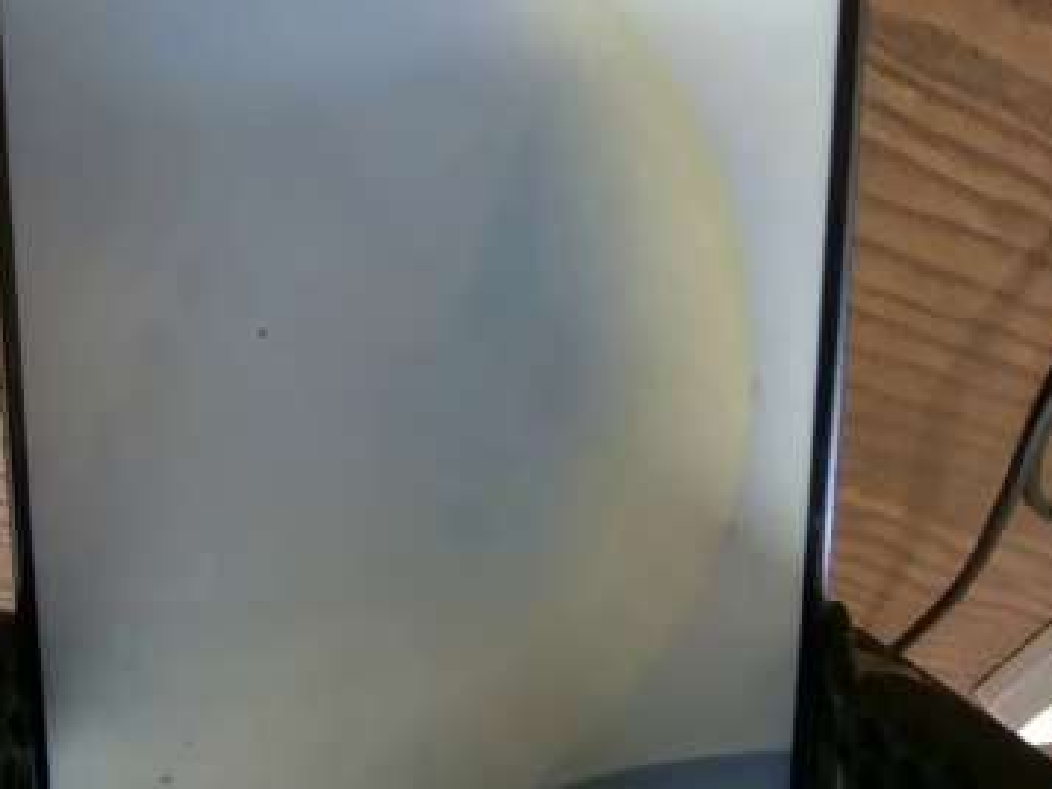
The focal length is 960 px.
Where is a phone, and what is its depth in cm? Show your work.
Position in the image: (425, 45)
Edges: (1, 328), (841, 328)
Span in pixels = 841 - 1 = 840 px
True span: about 7.4 cm
Depth = focal length * true span / span in pixels = 960 * 7.4 / 840 = 8.5 cm
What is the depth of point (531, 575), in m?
0.087
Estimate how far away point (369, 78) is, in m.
0.079
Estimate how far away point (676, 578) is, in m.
0.087
